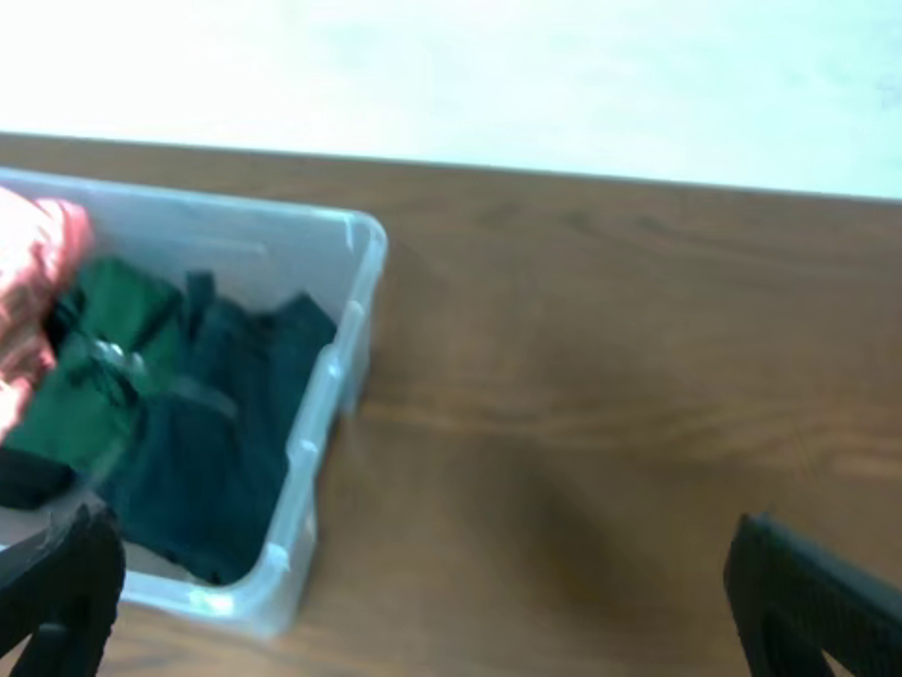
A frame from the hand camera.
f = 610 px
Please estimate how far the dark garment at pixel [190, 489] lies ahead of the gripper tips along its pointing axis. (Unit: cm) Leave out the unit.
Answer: 22.3
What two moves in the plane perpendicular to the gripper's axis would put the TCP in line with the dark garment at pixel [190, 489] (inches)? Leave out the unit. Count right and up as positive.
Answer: (-5.6, -6.6)
